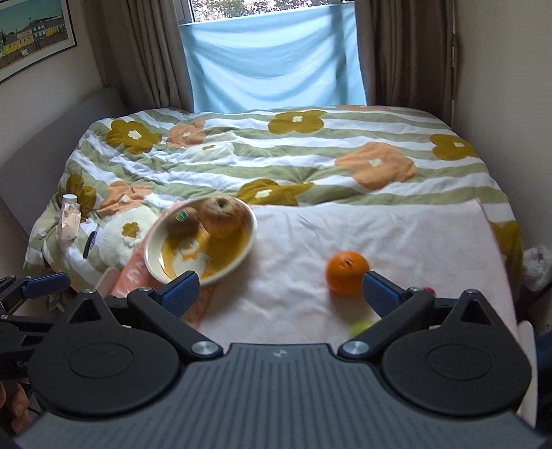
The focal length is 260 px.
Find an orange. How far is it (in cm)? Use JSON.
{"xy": [347, 272], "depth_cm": 30.9}
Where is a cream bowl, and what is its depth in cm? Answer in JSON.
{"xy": [154, 263], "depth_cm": 38.7}
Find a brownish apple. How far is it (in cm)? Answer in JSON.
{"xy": [223, 216], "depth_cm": 39.2}
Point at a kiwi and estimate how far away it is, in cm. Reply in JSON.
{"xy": [183, 221], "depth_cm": 43.3}
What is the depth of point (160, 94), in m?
1.447
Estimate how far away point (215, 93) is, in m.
1.585
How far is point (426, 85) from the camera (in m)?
1.167
